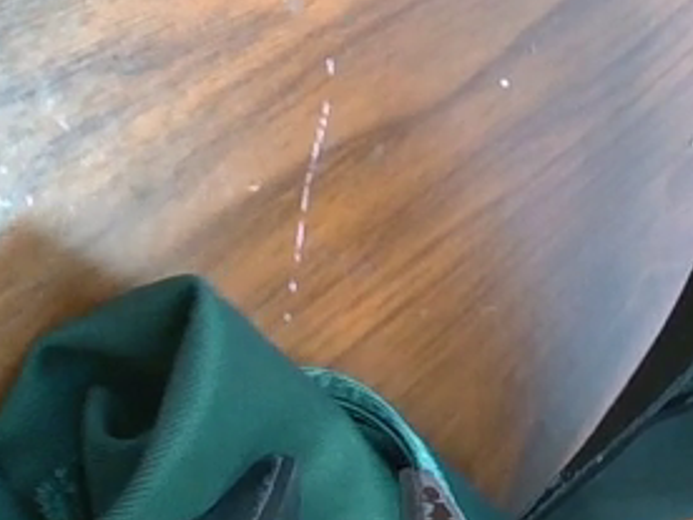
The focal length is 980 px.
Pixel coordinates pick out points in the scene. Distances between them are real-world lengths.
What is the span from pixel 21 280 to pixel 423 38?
88 mm

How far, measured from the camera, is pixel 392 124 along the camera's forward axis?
0.594ft

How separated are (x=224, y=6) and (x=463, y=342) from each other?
0.097m

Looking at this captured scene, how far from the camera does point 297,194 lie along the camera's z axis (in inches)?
6.56

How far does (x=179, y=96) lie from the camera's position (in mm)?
145

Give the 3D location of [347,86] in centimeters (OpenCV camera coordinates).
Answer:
(0.0, -2.9, 17.0)

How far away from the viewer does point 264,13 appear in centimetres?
15.4

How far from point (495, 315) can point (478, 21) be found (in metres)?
0.066

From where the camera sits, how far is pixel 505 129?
8.22 inches

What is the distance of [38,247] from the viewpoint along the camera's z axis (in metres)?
0.133

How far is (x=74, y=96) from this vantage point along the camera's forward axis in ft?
0.434

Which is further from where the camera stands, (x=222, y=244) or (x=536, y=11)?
(x=536, y=11)

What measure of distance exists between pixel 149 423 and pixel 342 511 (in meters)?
0.036

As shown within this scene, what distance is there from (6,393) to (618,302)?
0.594ft

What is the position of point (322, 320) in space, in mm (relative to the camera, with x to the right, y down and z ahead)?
(-4, 11, 177)

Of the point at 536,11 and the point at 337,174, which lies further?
the point at 536,11

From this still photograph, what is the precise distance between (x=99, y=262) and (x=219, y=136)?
0.027m

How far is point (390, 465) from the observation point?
17.3cm

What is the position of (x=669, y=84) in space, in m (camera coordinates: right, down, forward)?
(0.087, -0.047, 0.262)

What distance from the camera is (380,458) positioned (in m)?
0.170

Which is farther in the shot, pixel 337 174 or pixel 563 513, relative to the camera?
pixel 563 513
